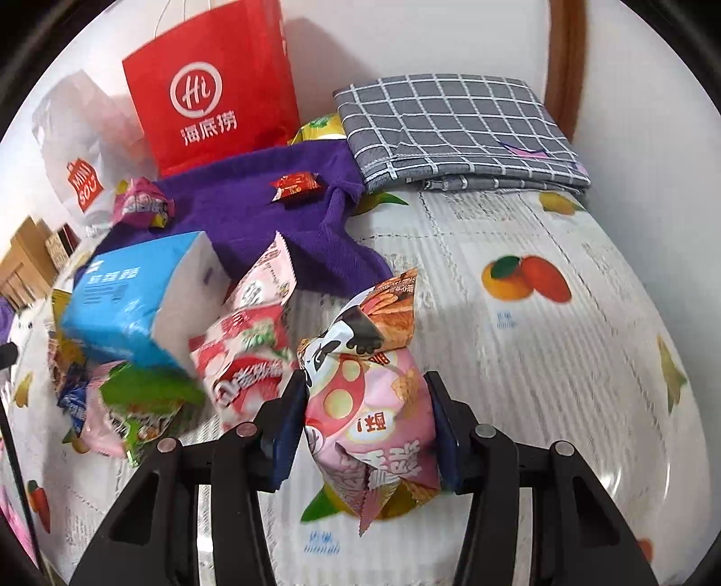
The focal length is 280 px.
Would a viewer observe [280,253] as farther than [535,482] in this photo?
Yes

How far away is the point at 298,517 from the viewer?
0.344 feet

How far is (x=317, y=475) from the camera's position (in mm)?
120

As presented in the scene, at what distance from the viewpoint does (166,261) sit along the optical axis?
0.143 m

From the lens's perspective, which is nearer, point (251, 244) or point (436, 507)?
point (436, 507)

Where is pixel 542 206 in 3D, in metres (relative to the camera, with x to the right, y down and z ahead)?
(0.202, -0.115, 0.257)

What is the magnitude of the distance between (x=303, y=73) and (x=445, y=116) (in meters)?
0.243

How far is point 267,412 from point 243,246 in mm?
138

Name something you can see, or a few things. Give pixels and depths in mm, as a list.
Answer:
- pink panda snack bag [370,406]: 81 mm
- strawberry packet [244,361]: 136 mm

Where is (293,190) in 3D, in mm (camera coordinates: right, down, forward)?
(-71, -113, 248)

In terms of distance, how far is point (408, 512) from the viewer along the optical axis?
105 mm

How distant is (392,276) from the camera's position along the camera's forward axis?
0.195 meters

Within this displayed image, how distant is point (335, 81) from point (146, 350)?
1.496 feet

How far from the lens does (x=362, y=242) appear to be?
0.738 ft

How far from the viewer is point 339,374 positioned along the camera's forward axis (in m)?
0.089

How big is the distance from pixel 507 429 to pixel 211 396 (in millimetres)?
163

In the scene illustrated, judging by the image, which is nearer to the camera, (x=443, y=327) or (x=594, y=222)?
(x=443, y=327)

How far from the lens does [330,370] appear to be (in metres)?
0.090
